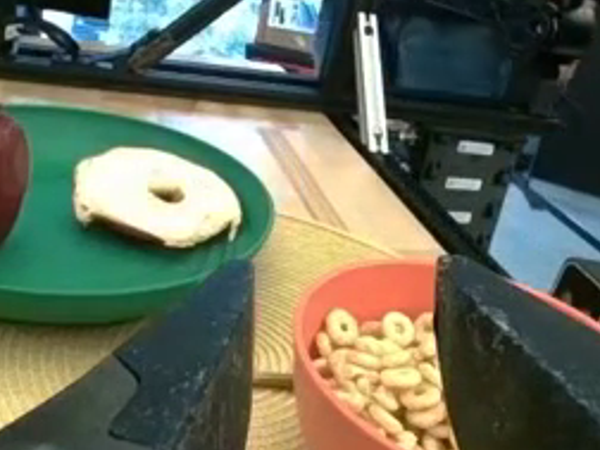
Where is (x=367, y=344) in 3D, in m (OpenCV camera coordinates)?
(0.028, 0.050, 0.337)

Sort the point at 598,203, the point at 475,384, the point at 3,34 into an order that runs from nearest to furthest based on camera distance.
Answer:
1. the point at 475,384
2. the point at 3,34
3. the point at 598,203

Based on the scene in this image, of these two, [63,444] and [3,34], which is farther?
[3,34]

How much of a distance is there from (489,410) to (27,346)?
1.060ft

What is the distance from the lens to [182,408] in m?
0.065

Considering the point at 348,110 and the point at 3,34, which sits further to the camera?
the point at 348,110

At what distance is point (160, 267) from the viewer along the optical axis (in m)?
0.440

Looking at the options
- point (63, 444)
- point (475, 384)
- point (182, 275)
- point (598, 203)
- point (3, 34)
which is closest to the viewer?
point (63, 444)

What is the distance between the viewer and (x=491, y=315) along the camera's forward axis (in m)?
0.087

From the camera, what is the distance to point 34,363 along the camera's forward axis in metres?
0.360

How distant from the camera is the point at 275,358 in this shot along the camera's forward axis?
0.402m

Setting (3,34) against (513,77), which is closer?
(3,34)

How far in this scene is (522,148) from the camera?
92.3 cm

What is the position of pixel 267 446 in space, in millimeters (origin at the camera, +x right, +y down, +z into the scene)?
(-15, 96, 346)

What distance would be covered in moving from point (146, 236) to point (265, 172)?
0.211 meters

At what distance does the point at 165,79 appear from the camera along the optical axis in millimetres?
770

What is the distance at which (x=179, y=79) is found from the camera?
77.7 centimetres

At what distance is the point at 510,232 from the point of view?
3094 mm

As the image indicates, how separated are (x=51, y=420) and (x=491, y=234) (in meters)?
0.940

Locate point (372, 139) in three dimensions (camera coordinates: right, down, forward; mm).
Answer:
(70, -86, 760)

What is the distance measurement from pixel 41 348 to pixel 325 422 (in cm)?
15.9

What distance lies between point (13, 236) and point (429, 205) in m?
0.336
